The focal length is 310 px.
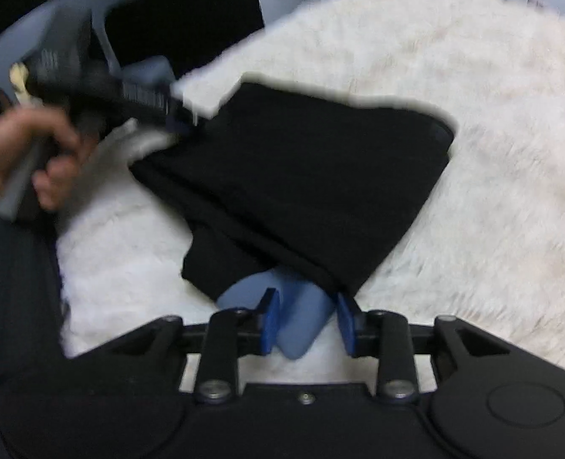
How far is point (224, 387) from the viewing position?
0.058m

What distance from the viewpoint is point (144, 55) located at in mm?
1296

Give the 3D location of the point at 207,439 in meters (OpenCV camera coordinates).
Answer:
(-0.014, 0.036, 0.045)

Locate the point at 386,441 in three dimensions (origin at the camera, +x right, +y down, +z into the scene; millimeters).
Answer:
(17, 37, 43)

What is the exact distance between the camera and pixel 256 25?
1624mm

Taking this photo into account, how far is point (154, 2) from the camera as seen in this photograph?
114.1 centimetres

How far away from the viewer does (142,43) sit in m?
1.249

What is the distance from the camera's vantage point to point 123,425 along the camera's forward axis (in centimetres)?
4.4

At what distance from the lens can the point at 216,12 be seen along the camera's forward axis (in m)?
1.399

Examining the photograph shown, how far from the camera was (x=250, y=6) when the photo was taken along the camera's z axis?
150.7 cm

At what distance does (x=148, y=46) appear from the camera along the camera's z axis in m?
1.283

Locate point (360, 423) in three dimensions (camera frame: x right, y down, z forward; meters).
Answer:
(0.014, 0.035, 0.048)
